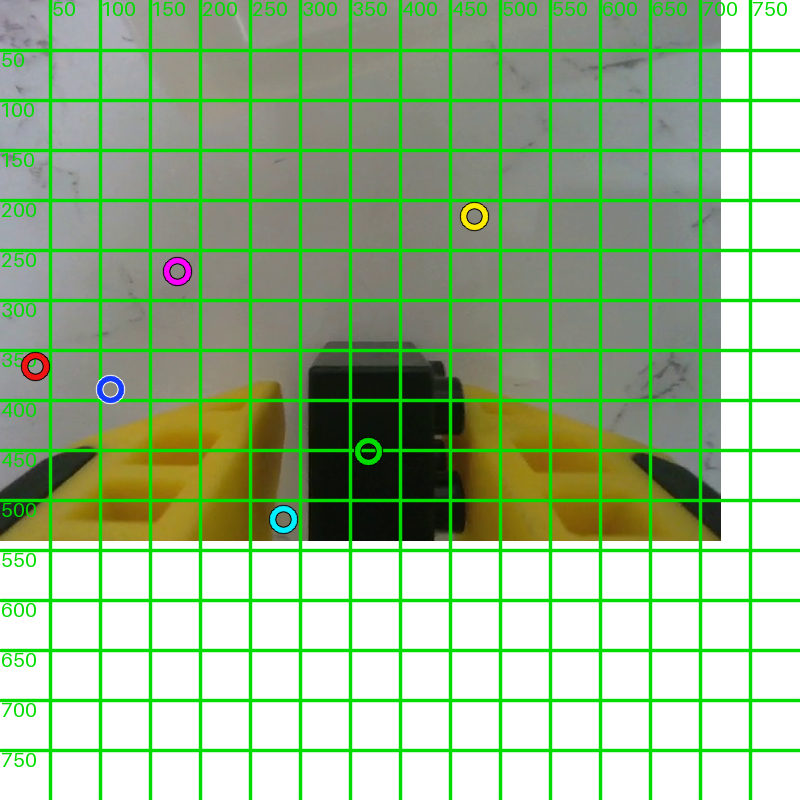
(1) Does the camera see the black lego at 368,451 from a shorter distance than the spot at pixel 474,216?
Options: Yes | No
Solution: Yes
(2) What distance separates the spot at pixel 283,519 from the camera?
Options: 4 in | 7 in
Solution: 4 in
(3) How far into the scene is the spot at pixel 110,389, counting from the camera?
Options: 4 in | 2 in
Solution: 4 in
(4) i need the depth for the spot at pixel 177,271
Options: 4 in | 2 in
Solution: 4 in
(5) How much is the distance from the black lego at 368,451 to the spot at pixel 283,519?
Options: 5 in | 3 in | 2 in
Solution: 2 in
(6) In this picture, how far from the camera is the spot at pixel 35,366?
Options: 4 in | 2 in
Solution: 4 in
